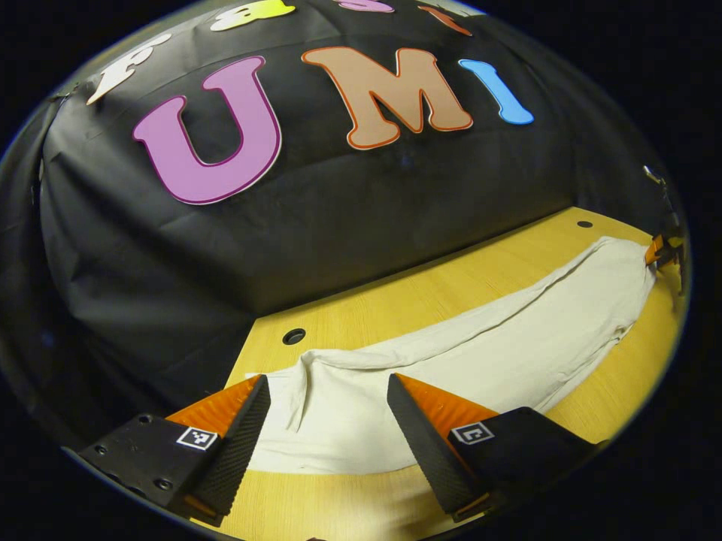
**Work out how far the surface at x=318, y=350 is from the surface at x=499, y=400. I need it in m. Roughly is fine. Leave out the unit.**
0.26

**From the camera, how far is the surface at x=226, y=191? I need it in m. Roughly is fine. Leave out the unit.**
0.38

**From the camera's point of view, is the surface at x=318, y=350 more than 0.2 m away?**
Yes

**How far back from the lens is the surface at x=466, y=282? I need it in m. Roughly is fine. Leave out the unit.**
0.48

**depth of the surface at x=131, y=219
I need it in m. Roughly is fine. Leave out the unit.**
0.33

